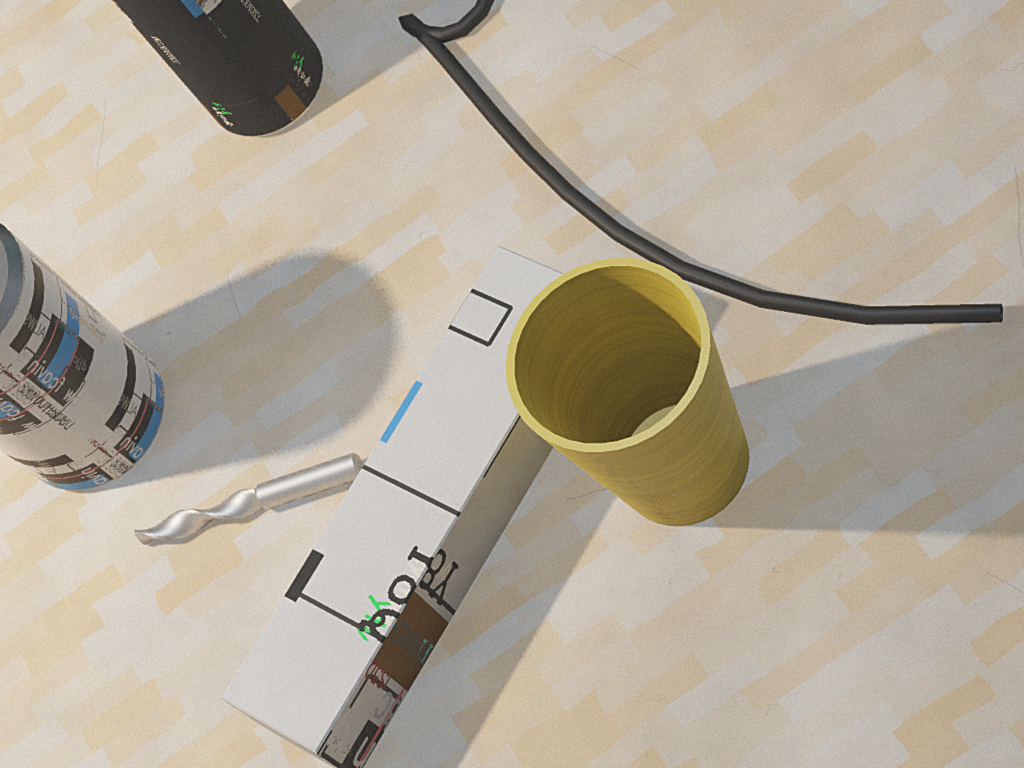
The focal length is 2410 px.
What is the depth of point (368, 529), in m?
0.870
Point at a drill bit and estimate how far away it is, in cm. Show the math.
Pixel: (259, 498)
Opposite edges: (137, 538), (362, 463)
Apparent span = sqrt((362 - 137)**2 + (538 - 463)**2) = 237 px
Actual span ~ 9.5 cm
Depth = focal length * actual span / apparent span = 2410 * 9.5 / 237 = 96.6 cm
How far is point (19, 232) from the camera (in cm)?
102.9
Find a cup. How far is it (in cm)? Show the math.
Pixel: (626, 379)
Opposite edges: (533, 429), (722, 366)
Apparent span = sqrt((722 - 533)**2 + (429 - 366)**2) = 199 px
Actual span ~ 6.7 cm
Depth = focal length * actual span / apparent span = 2410 * 6.7 / 199 = 81.1 cm
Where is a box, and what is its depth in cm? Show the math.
Pixel: (402, 538)
Opposite edges: (362, 469), (492, 547)
Apparent span = sqrt((492 - 362)**2 + (547 - 469)**2) = 152 px
Actual span ~ 5.6 cm
Depth = focal length * actual span / apparent span = 2410 * 5.6 / 152 = 88.8 cm
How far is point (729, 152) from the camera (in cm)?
93.0
